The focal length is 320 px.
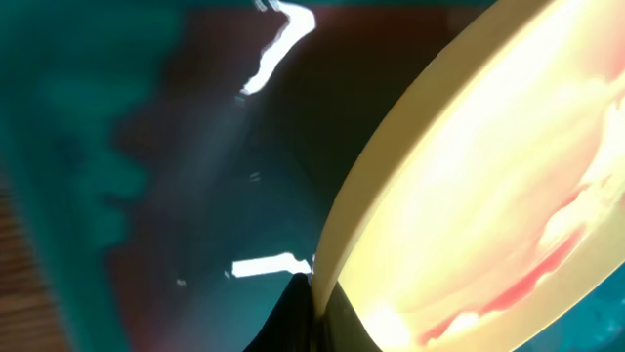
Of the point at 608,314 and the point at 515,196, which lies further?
the point at 608,314

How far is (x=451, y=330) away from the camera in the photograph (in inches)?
6.08

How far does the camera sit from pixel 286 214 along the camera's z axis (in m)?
0.157

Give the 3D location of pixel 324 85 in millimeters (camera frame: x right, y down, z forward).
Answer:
(4, -40, 140)

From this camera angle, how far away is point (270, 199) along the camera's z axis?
0.152m

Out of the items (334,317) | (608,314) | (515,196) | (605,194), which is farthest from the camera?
(608,314)

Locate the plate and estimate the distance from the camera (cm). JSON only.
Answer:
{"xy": [488, 186], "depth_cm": 11.7}

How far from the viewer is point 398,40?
0.140 m

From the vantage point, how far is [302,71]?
13.5cm

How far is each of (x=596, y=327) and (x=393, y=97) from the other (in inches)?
10.91

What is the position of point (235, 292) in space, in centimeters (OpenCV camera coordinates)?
(-4.1, 6.1, 16.6)

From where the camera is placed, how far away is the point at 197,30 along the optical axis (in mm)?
120

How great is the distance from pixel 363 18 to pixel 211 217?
11.1 cm

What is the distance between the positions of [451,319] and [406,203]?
0.086 m

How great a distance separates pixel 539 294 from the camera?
0.560 feet

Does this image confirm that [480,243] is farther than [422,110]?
Yes

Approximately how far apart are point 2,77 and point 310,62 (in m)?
0.109

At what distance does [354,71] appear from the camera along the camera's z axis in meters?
0.140

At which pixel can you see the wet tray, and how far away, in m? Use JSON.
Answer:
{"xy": [146, 147], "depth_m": 0.130}
